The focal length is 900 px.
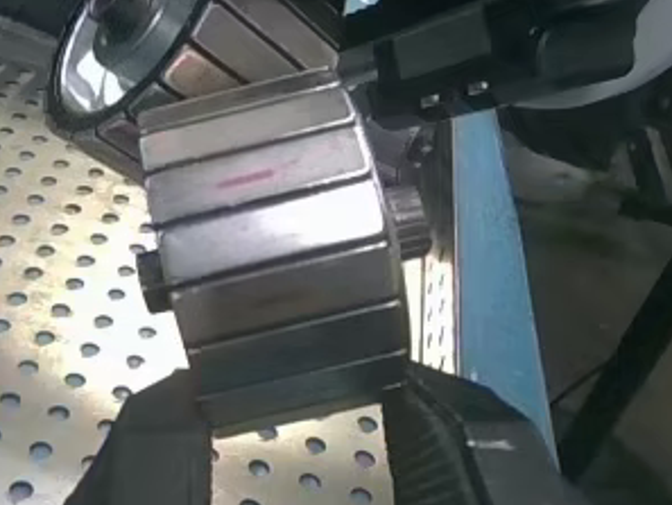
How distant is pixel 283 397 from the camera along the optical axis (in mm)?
97

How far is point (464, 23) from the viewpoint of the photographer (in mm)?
143

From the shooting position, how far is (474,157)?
386 mm

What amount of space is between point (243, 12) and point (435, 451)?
0.193ft

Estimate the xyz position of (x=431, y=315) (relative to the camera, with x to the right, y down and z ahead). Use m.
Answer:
(0.029, 0.020, 0.286)

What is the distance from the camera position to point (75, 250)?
0.296m

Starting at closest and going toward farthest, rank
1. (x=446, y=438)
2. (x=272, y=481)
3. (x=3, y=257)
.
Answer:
(x=446, y=438), (x=272, y=481), (x=3, y=257)

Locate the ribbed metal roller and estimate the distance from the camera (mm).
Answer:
[274,247], 93 mm

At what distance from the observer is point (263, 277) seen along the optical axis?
0.302 ft

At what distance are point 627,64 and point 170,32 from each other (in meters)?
0.078

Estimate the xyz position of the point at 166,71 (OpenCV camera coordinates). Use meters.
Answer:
(-0.021, -0.022, 0.110)

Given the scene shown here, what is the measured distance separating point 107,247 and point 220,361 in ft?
0.717

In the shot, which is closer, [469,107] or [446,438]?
[446,438]

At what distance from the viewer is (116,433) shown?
83mm

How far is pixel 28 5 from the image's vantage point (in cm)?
12.7

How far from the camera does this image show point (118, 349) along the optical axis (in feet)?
0.858

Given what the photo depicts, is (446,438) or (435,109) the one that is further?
(435,109)

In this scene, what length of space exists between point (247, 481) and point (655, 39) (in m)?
0.140
